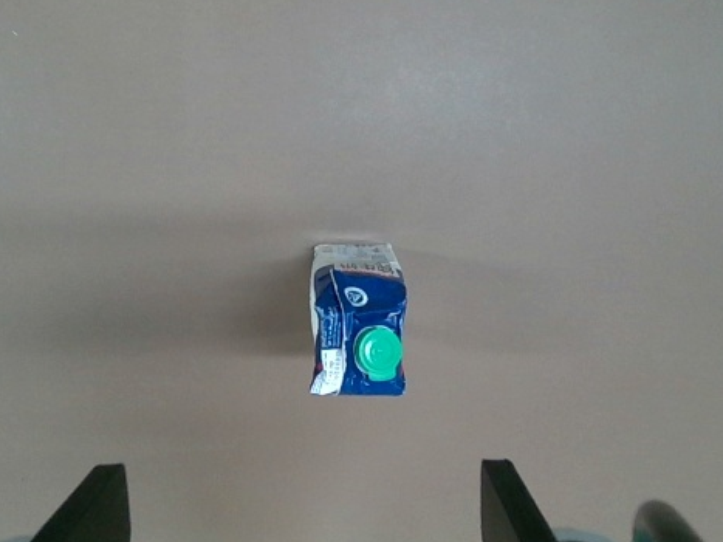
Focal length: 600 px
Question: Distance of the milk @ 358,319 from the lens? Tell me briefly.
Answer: The milk @ 358,319 lies at roughly 40.7 cm from the camera.

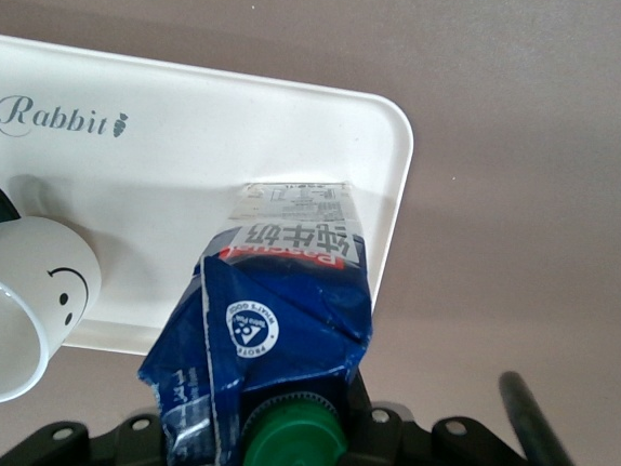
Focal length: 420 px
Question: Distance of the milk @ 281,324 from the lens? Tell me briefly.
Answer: The milk @ 281,324 lies at roughly 12.3 cm from the camera.

